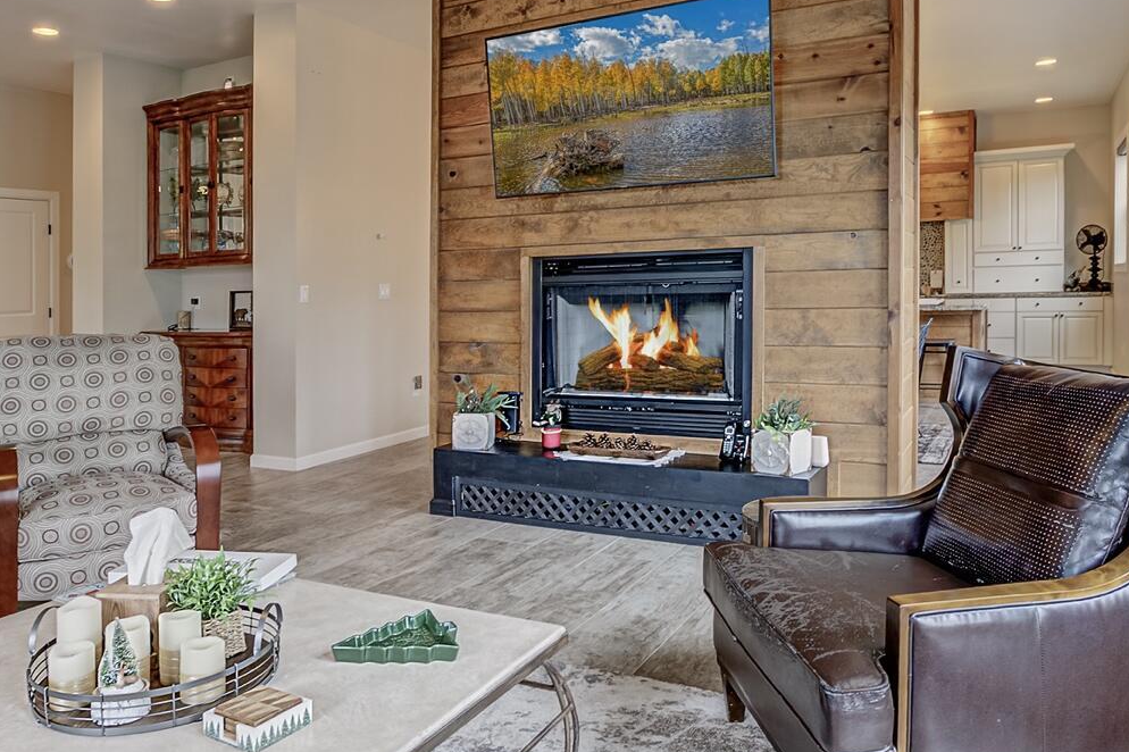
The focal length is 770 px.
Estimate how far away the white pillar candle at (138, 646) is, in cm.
138.5
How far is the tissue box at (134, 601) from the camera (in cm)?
154.0
